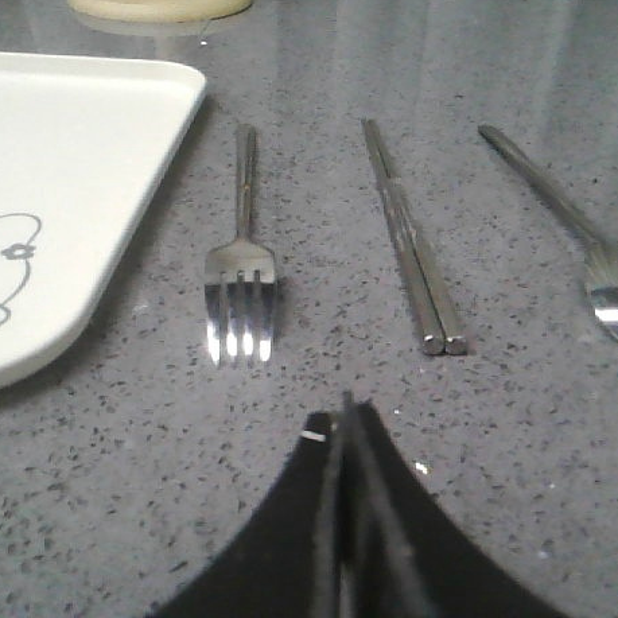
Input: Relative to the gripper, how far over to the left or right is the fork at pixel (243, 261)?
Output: left 3.5 centimeters
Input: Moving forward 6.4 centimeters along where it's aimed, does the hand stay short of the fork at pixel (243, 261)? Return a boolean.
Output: true
